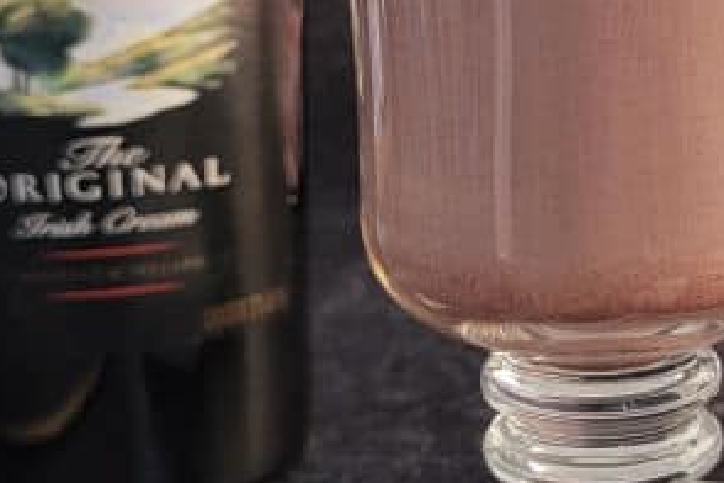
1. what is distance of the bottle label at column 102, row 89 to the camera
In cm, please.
Roughly 37.3 cm from the viewpoint.
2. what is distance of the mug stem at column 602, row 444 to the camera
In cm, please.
Roughly 33.6 cm from the viewpoint.
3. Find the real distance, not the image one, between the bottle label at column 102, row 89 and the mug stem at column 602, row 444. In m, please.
It comes to 0.091 m.
